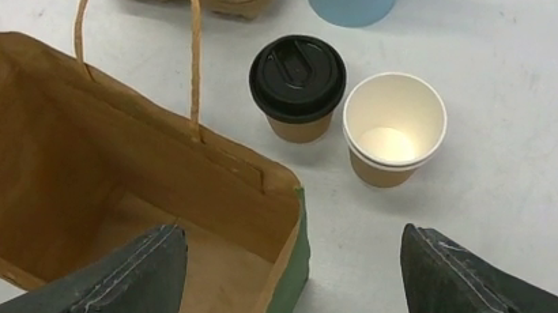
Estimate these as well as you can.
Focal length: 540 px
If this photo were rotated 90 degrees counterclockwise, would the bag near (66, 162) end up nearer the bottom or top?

Bottom

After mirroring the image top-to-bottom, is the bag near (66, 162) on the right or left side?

Left

